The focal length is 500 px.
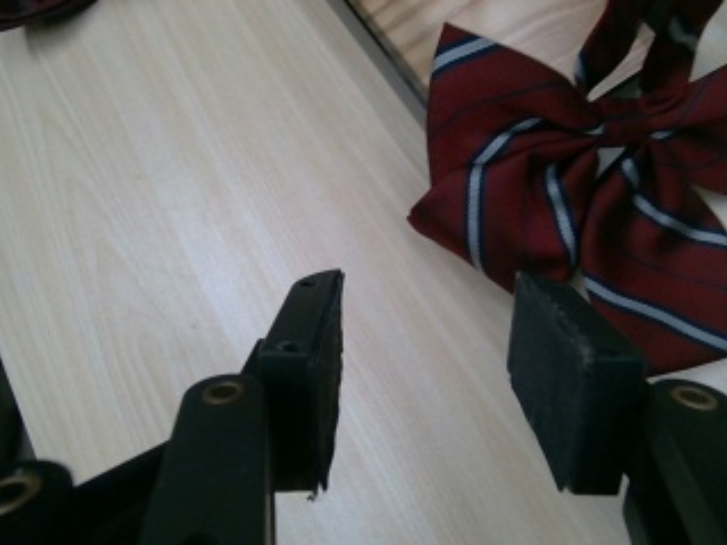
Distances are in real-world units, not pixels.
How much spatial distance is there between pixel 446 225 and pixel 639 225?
7.4cm

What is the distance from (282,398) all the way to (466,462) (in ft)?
0.462

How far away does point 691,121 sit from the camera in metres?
0.162

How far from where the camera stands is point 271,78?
240mm

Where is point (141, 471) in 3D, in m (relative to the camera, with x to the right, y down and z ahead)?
(-0.029, 0.026, 0.065)

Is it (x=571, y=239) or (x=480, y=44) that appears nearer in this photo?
(x=480, y=44)

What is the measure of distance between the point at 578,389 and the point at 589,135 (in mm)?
124

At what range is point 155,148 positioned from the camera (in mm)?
247

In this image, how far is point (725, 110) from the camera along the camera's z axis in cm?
16.1

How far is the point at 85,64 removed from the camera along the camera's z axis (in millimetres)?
267

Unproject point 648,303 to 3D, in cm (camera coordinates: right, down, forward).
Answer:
(10.4, 1.1, 17.5)

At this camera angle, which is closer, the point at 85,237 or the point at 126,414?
the point at 126,414

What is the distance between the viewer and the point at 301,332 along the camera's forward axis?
77 millimetres

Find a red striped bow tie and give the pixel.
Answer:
(628,185)

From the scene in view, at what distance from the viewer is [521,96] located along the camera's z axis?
6.24 inches

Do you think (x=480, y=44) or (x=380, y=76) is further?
(x=380, y=76)

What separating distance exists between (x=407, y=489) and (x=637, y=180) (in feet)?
0.475

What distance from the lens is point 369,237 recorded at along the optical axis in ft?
0.707
